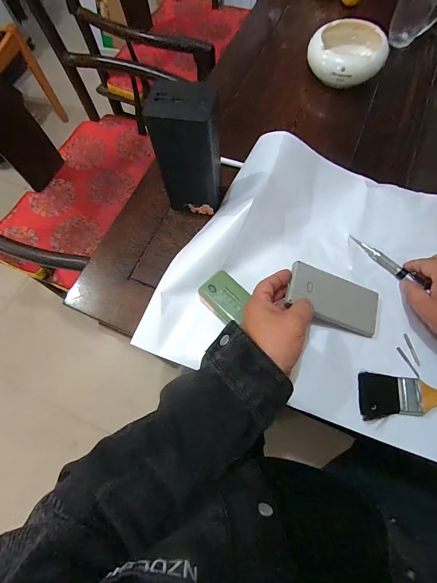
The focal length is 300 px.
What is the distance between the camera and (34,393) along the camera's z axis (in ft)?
4.232

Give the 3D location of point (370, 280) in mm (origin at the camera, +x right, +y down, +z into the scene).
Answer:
(229, -16, 446)

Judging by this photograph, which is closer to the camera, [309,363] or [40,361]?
[309,363]

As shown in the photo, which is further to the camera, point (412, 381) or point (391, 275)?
point (391, 275)

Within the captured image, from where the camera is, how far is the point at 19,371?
4.246ft

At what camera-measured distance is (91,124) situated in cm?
95.9

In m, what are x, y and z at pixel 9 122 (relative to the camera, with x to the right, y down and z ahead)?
(-0.555, -0.448, 0.785)

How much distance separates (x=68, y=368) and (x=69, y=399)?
0.133 metres

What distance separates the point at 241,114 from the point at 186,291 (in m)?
0.405

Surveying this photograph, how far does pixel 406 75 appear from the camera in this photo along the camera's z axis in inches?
24.91

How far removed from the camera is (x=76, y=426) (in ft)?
4.244

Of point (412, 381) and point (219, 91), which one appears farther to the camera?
point (219, 91)

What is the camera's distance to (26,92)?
158.3 centimetres

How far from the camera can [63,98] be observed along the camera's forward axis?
4.979ft

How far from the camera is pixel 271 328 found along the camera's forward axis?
1.040 feet

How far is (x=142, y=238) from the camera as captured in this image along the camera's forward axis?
50.6 centimetres

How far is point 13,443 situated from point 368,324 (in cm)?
149.6

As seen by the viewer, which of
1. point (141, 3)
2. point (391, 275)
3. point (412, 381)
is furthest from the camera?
point (141, 3)

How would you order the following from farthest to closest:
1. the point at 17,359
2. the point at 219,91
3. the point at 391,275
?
the point at 17,359, the point at 219,91, the point at 391,275

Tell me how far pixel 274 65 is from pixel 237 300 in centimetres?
59.2

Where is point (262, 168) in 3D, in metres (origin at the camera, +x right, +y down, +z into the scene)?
(0.070, -0.194, 0.467)

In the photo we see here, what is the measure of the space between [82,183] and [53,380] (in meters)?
0.904

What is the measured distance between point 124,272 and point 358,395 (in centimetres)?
39.0
